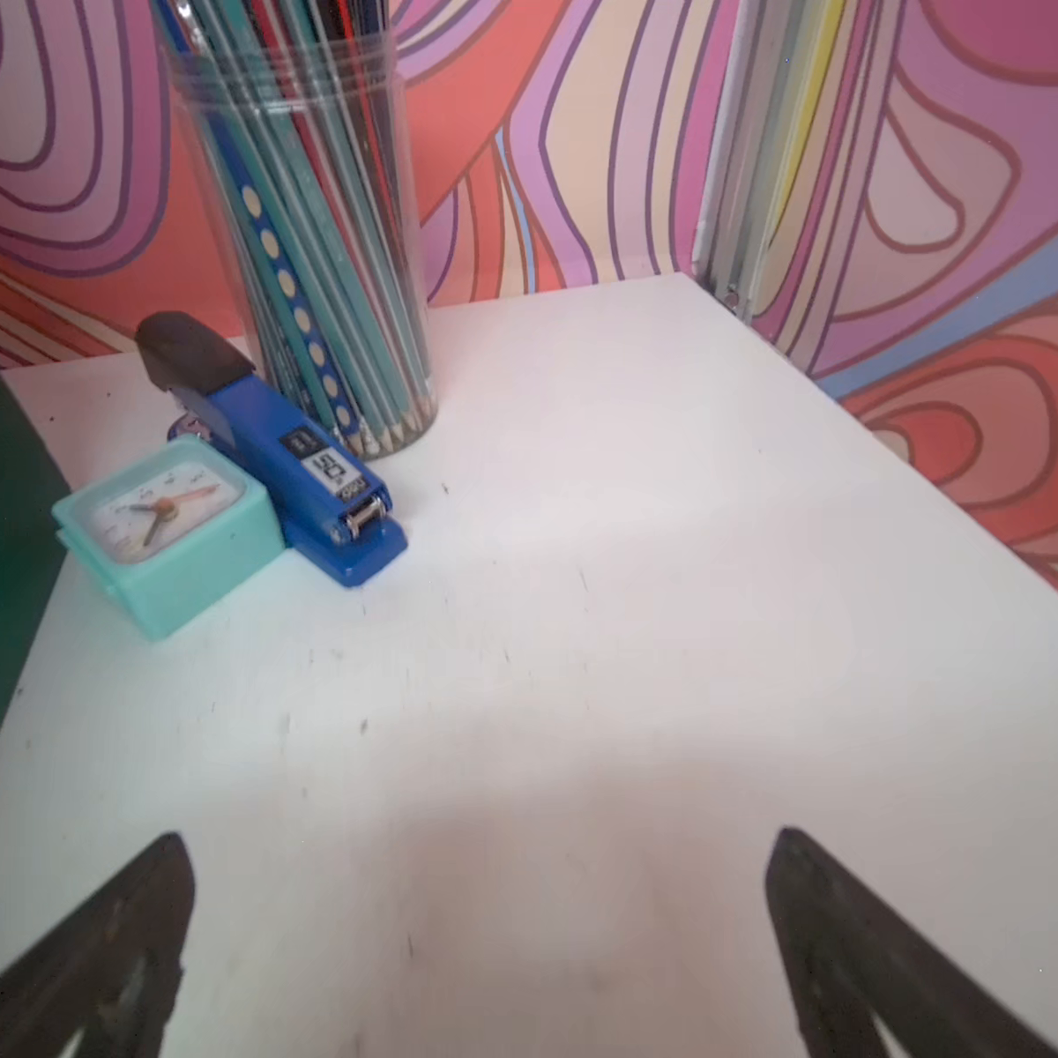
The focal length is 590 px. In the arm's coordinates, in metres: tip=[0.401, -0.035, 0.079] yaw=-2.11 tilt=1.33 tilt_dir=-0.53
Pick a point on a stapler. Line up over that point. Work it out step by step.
Stapler: at (307, 460)
Where the gripper would land: (498, 995)
Offset right in the picture ~ -0.068 m
Offset up in the picture ~ 0.142 m
Picture right, in the arm's axes = (cos(yaw), sin(yaw)) = (cos(-2.11), sin(-2.11)) = (-0.513, -0.858)
Picture up, in the arm's axes = (-sin(yaw), cos(yaw)) = (0.858, -0.513)
Move = offset right * picture right + offset up * picture up = -0.068 * (-0.513, -0.858) + 0.142 * (0.858, -0.513) = (0.157, -0.015) m
Goal = tip + move = (0.401, -0.035) + (0.157, -0.015) = (0.558, -0.050) m
Length of the move = sqrt(0.157**2 + (-0.015)**2) = 0.158 m
Already lined up (within 0.02 m)? 0.158 >= 0.02, so no
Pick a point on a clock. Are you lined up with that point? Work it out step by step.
Clock: at (166, 531)
Where the gripper would land: (498, 995)
Offset right in the picture ~ -0.118 m
Offset up in the picture ~ 0.123 m
Picture right, in the arm's axes = (cos(yaw), sin(yaw)) = (cos(-2.11), sin(-2.11)) = (-0.513, -0.858)
Picture up, in the arm's axes = (-sin(yaw), cos(yaw)) = (0.858, -0.513)
Move = offset right * picture right + offset up * picture up = -0.118 * (-0.513, -0.858) + 0.123 * (0.858, -0.513) = (0.166, 0.038) m
Goal = tip + move = (0.401, -0.035) + (0.166, 0.038) = (0.567, 0.003) m
Length of the move = sqrt(0.166**2 + 0.038**2) = 0.170 m
Lined up (within 0.02 m)? 0.170 >= 0.02, so no
